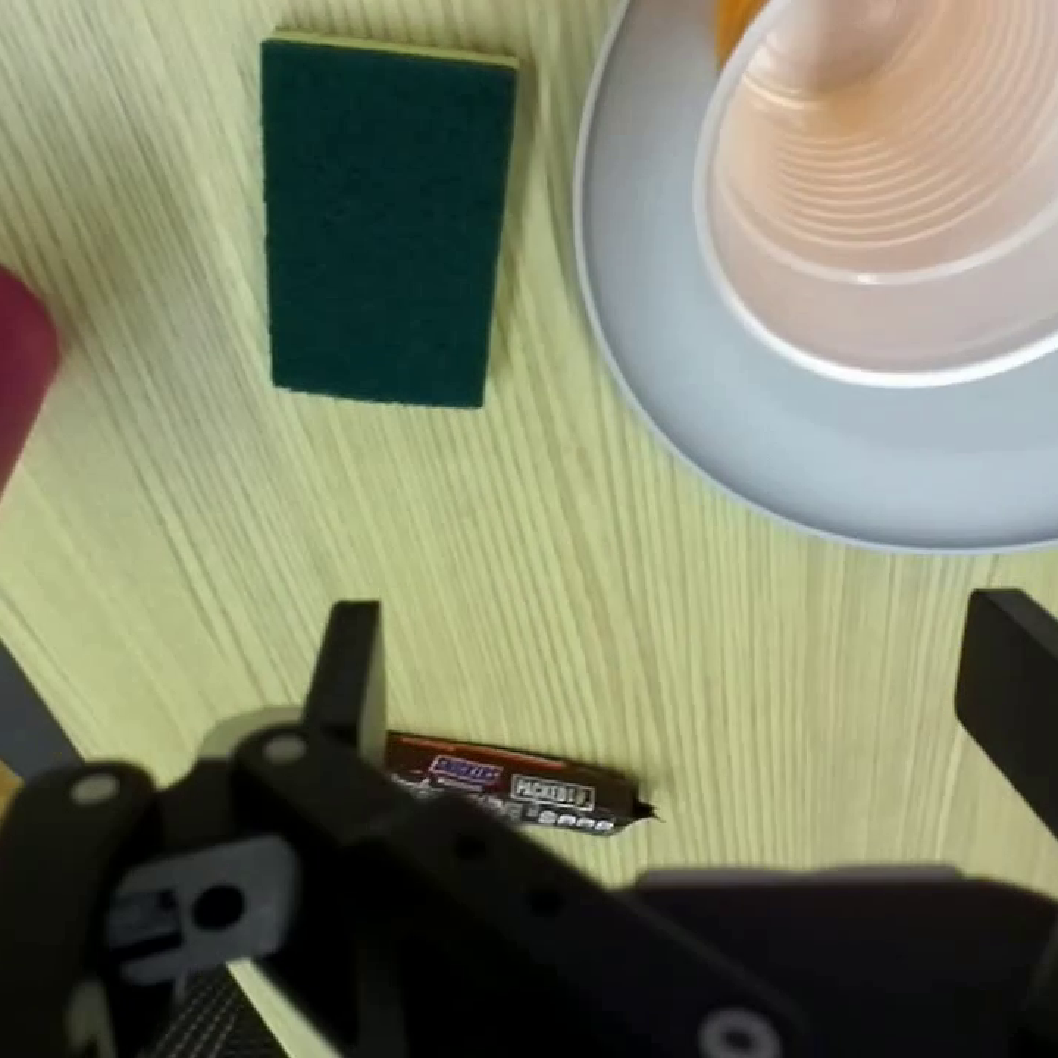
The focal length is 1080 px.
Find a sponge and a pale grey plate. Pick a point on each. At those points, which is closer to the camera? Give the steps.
Sponge: pixel (385, 115), depth ≈ 30.0 cm
Pale grey plate: pixel (1032, 457), depth ≈ 36.5 cm
Depths: 30.0 < 36.5
Closer to the camera: sponge
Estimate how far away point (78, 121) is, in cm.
32.1
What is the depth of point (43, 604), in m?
0.450
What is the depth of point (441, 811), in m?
0.097
